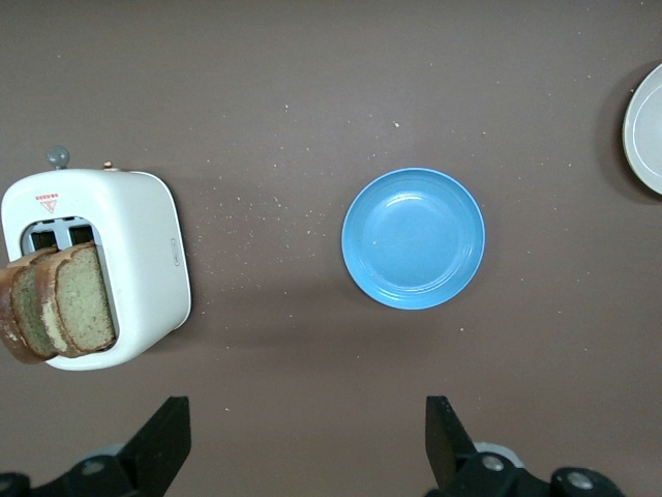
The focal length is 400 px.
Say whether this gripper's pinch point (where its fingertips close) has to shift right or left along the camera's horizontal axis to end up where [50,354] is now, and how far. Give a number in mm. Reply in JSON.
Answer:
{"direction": "left", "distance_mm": 274}

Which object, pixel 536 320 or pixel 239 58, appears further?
pixel 536 320

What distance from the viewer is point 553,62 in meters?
0.54

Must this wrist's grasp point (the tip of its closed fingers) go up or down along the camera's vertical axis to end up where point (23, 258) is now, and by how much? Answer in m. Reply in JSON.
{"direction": "up", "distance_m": 0.057}

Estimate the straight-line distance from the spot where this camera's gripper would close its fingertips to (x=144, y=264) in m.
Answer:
0.36

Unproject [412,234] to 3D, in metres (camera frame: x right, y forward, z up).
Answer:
(0.110, 0.571, 0.026)

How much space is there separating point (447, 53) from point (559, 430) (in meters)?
0.59

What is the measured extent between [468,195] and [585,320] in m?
0.27

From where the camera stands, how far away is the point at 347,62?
54.6cm

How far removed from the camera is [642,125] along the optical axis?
53.7 cm

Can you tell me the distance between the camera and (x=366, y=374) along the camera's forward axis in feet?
2.00

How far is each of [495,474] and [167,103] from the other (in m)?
0.59

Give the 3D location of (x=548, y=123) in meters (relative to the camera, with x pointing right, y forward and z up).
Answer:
(0.298, 0.554, 0.180)

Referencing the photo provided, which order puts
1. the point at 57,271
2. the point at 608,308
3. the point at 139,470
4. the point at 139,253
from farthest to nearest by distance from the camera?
the point at 608,308, the point at 139,253, the point at 57,271, the point at 139,470

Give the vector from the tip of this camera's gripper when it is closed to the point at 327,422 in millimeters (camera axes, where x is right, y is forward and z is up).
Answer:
(-1, 459, -203)

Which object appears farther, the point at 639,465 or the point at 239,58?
the point at 639,465

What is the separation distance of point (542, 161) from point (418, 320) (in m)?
0.29

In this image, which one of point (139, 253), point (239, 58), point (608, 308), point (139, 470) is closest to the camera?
point (139, 470)

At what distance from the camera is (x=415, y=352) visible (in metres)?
0.60

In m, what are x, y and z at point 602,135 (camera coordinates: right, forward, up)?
(0.375, 0.555, 0.164)

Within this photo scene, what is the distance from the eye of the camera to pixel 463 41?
54.0 centimetres

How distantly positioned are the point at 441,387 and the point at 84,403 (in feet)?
1.82

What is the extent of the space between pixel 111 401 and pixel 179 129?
1.409ft

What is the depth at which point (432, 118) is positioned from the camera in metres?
0.56

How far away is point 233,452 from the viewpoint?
63.2cm

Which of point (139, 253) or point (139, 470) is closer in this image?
point (139, 470)

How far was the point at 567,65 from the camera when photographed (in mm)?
543
